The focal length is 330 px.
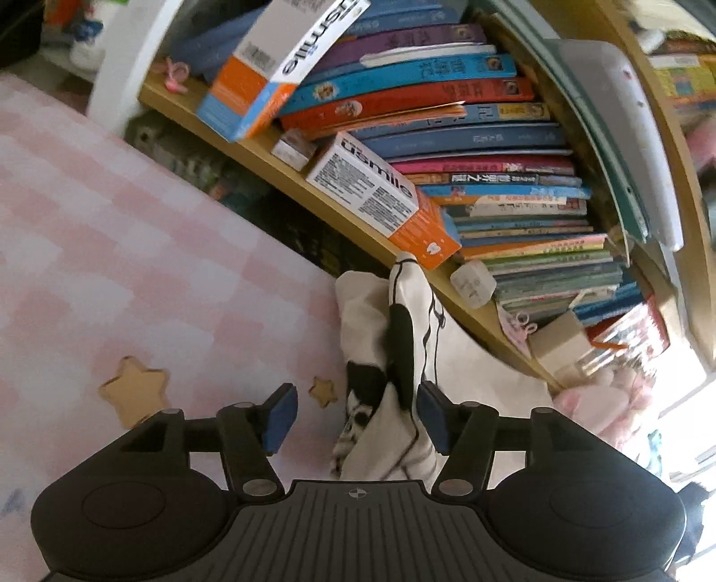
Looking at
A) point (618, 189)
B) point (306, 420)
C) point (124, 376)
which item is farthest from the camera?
point (618, 189)

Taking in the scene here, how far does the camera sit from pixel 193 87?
0.217m

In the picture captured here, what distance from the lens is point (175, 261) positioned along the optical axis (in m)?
0.175

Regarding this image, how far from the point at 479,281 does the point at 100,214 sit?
320 mm

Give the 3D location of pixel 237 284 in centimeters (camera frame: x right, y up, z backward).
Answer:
(-7.6, 1.5, -20.0)

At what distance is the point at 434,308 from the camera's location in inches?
9.51

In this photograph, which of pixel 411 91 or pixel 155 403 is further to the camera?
pixel 411 91

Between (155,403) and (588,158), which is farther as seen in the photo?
(588,158)

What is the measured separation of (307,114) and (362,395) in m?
0.242

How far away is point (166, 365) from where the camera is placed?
0.462ft

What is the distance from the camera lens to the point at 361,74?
0.233 metres

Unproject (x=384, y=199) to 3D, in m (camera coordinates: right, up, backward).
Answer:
(0.021, 0.088, -0.259)

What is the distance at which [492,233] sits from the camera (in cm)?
33.7

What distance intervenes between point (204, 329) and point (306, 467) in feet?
0.298

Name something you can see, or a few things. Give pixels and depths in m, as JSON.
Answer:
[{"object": "wooden shelf", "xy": [278, 179], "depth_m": 0.238}, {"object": "pink checked mat", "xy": [134, 251], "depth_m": 0.159}]

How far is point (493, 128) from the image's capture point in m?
0.258

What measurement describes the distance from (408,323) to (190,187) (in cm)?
18.5

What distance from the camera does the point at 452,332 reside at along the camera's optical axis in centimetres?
25.6
